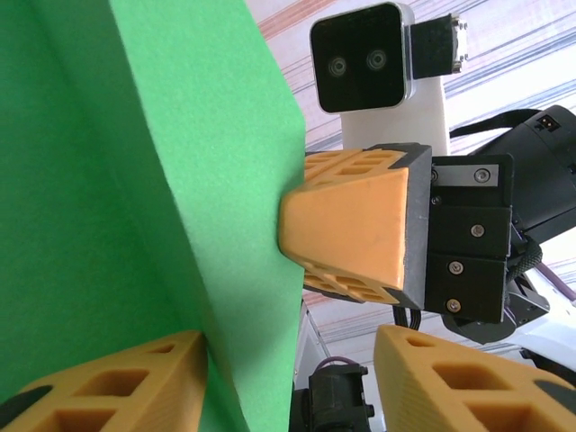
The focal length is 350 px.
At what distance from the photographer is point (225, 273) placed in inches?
3.18

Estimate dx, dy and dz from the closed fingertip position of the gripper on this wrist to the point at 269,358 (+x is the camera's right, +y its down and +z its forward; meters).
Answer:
(-0.005, 0.007, 0.005)

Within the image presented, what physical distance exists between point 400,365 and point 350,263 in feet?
0.090

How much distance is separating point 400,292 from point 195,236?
0.058m

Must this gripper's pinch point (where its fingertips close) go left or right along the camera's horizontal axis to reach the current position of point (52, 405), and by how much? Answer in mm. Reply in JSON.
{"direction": "left", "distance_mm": 40}

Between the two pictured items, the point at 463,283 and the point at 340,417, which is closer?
the point at 463,283

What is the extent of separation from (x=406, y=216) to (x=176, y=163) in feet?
0.199

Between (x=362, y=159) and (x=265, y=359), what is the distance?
0.228ft

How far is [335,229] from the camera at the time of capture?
91 millimetres

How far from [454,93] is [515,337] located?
1.387 ft

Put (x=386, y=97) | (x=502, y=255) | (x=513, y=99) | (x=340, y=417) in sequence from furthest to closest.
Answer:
(x=513, y=99)
(x=340, y=417)
(x=386, y=97)
(x=502, y=255)

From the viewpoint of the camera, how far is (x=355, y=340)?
0.781 meters

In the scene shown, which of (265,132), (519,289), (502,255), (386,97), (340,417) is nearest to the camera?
(265,132)

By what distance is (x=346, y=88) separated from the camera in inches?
6.33

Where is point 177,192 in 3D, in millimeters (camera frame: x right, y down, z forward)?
(-21, -4, 70)

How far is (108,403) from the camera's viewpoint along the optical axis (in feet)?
0.194

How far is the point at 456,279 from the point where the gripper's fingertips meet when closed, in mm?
79

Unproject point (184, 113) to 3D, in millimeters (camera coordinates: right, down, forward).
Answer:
(-20, -20, 69)

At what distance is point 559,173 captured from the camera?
0.595ft

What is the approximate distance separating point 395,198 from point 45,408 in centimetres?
8.6

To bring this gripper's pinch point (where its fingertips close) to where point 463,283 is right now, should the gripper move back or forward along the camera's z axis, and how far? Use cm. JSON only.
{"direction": "forward", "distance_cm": 4.1}

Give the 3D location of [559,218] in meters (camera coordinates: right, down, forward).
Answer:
(0.161, 0.003, 0.203)

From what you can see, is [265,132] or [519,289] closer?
[265,132]

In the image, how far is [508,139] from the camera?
0.197m

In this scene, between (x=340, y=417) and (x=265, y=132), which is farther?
(x=340, y=417)

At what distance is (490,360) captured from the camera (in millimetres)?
70

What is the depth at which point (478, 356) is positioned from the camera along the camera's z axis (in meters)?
0.071
